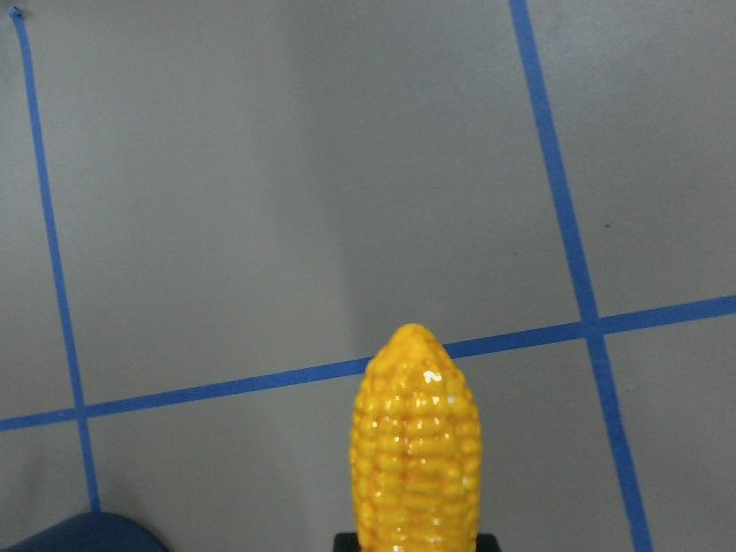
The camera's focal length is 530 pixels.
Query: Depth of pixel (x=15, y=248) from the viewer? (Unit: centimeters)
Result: From where the picture was taken, pixel (x=15, y=248) is about 45.8 centimeters away.
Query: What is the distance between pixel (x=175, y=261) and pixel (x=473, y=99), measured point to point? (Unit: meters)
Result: The distance of pixel (x=175, y=261) from pixel (x=473, y=99) is about 0.247 meters.
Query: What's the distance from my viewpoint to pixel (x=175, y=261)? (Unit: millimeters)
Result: Pixel (x=175, y=261) has a depth from the camera of 406 millimeters.
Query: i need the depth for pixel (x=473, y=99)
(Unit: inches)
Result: Pixel (x=473, y=99) lies at roughly 13.3 inches from the camera.
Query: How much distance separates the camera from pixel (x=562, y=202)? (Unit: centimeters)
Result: From the lens, pixel (x=562, y=202) is about 31.9 centimeters away.
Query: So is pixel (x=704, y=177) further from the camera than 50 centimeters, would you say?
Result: No
